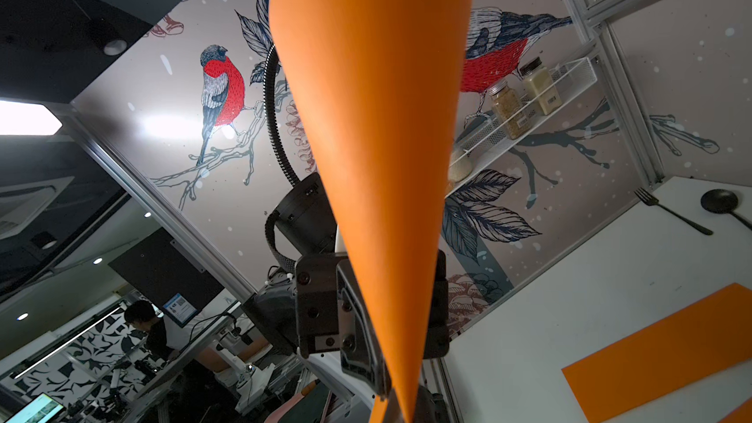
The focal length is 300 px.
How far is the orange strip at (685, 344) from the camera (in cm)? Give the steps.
Actual size ≈ 9.9 cm
Endpoints: (673, 314), (700, 378)
Apparent size = √((700 − 673)² + (378 − 314)²) = 69 px
Distance from the camera = focal length × actual size / apparent size = 300 × 9.9 / 69 = 43.0 cm
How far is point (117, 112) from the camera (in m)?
0.651
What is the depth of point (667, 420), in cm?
40.2
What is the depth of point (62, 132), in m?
0.571
